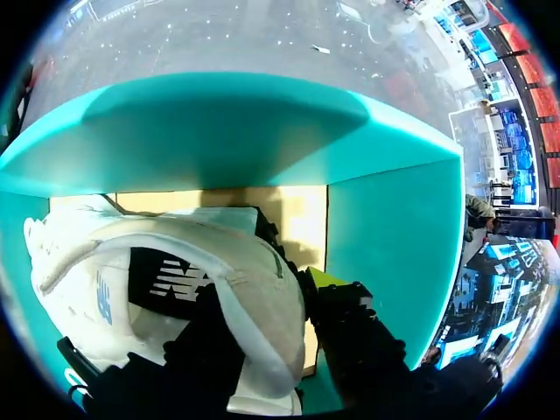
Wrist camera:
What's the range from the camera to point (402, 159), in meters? 0.073 m
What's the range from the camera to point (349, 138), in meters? 0.052 m
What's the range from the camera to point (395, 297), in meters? 0.094 m
